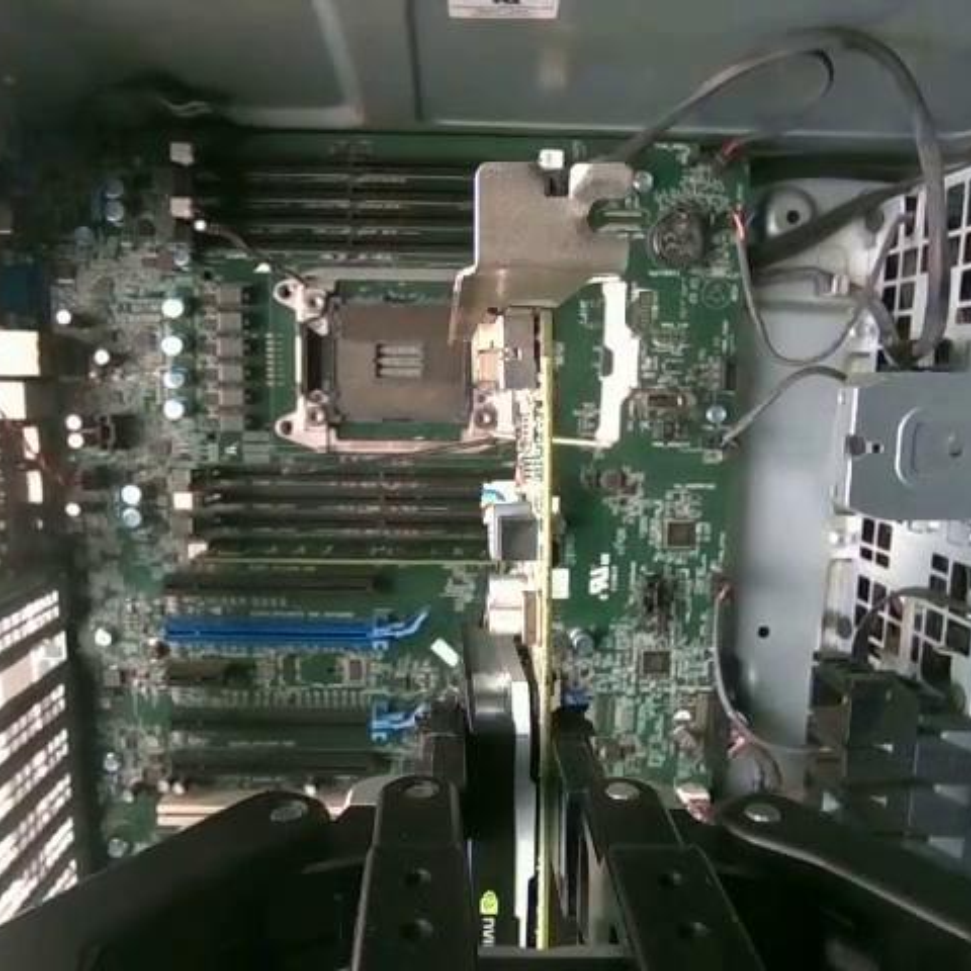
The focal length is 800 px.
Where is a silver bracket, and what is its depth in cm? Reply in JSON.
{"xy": [941, 446], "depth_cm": 26.2}
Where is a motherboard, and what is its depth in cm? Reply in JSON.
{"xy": [326, 490], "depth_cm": 33.8}
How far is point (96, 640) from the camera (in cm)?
34.9
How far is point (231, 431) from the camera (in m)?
0.336
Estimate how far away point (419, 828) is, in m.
0.097
